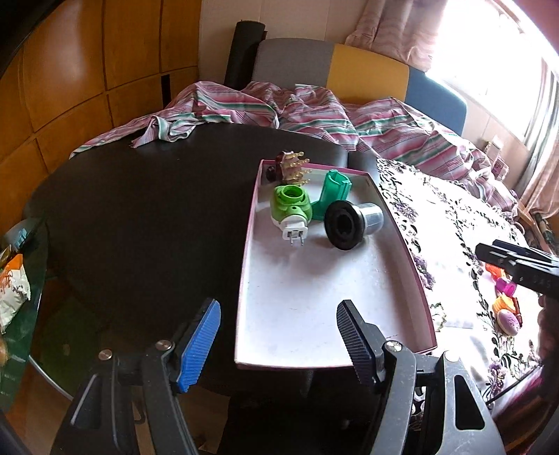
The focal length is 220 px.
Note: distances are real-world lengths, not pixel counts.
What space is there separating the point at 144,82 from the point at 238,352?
4.024 ft

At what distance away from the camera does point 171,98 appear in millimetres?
925

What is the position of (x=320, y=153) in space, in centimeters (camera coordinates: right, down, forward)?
(9.7, -20.6, 44.9)

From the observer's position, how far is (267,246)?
0.250 metres

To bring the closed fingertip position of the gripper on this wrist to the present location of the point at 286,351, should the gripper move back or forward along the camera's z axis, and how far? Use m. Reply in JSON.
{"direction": "forward", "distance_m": 0.043}

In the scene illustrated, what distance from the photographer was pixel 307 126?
0.609m

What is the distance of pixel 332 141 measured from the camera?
0.559 meters

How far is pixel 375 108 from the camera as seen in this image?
0.650m

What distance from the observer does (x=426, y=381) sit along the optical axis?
0.189 ft

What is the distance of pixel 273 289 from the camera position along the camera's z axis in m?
0.214

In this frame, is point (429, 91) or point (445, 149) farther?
point (429, 91)

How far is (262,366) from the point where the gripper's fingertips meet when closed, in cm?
5.6

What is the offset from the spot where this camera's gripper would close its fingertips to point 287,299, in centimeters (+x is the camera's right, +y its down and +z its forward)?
(1.0, 1.9, 7.8)

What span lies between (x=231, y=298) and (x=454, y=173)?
75.4 cm

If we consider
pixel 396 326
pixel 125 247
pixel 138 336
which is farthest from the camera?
pixel 125 247

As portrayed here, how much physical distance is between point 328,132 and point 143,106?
0.934 metres

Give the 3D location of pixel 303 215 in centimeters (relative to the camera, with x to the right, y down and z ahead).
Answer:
(3.0, -3.3, 24.3)

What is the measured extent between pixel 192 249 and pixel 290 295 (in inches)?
5.13

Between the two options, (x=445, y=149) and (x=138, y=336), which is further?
(x=445, y=149)

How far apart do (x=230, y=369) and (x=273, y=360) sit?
40mm

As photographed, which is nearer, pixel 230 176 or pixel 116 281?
pixel 116 281

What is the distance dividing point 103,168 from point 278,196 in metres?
0.458

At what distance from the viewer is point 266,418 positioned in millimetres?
139

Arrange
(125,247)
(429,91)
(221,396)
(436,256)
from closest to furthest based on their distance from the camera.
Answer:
(221,396)
(125,247)
(436,256)
(429,91)

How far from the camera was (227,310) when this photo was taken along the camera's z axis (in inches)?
8.02

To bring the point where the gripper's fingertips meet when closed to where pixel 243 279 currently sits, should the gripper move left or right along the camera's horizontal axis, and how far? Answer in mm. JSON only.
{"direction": "left", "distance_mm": 31}

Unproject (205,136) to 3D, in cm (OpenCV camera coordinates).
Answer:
(-18.1, -27.1, 46.9)
